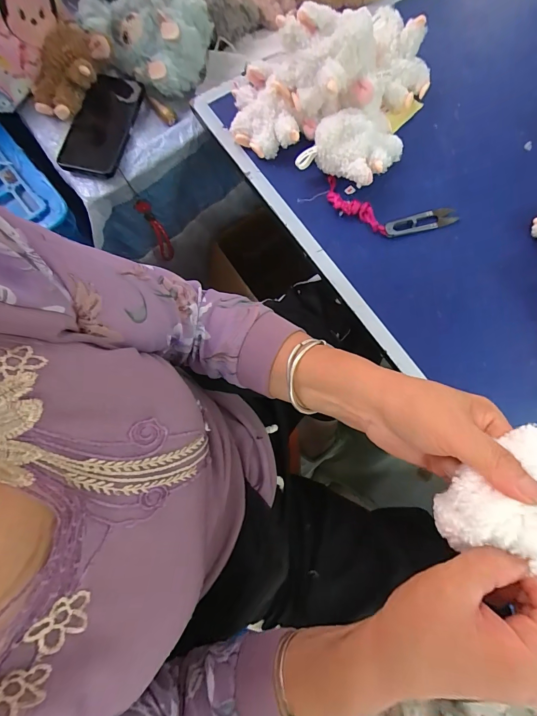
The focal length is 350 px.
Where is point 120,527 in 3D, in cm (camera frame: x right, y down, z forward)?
(-9.6, 11.1, 24.2)

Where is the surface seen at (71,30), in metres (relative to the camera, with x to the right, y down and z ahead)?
(-0.272, -0.457, 0.498)

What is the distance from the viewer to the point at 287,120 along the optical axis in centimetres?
42.8

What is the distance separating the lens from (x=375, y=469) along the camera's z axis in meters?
0.908

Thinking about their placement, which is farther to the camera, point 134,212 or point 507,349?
point 134,212

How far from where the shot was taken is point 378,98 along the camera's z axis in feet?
1.334

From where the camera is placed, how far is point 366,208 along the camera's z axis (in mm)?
442

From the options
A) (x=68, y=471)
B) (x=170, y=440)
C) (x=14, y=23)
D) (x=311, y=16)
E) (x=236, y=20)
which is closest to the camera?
(x=68, y=471)

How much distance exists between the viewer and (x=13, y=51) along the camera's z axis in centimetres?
46.0

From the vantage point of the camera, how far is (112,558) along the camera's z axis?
9.19 inches

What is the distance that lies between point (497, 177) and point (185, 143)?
0.440m

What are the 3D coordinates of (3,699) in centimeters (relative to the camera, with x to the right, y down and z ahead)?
(-12.2, 15.9, 17.8)

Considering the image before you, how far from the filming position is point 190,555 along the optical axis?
0.970ft

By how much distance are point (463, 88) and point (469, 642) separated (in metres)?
0.639

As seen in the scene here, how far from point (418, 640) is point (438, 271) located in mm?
387

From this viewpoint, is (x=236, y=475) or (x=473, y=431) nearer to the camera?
(x=473, y=431)

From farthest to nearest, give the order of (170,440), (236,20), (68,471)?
(236,20)
(170,440)
(68,471)

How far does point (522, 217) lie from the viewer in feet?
1.428

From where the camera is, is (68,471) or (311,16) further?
(311,16)

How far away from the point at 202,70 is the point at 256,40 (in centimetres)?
10.1

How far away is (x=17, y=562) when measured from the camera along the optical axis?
7.64 inches

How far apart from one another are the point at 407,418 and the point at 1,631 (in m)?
0.251

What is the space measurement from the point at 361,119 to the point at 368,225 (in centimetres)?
12.0
